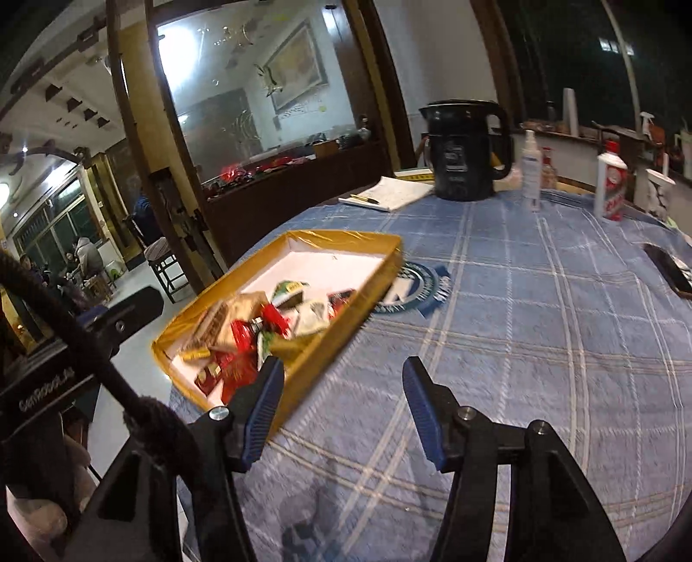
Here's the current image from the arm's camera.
Weighing the point at 354,129 against the point at 219,234 for camera distance, the nearer is the point at 219,234.
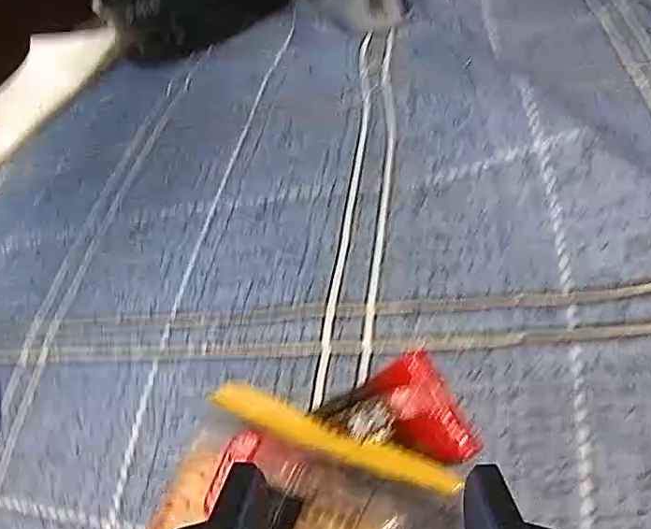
Weighing the point at 635,438 against the point at 567,81 for camera distance, the nearer is the point at 635,438.
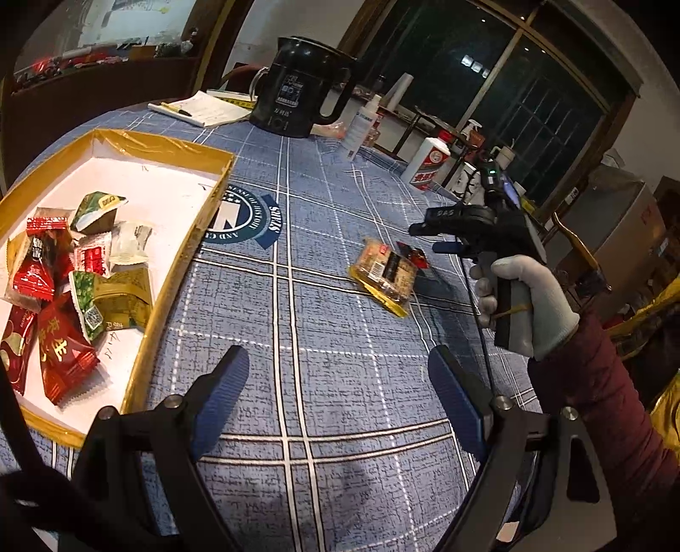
Weighing the point at 145,221 against the point at 260,103 for camera distance, the nearer is the point at 145,221.
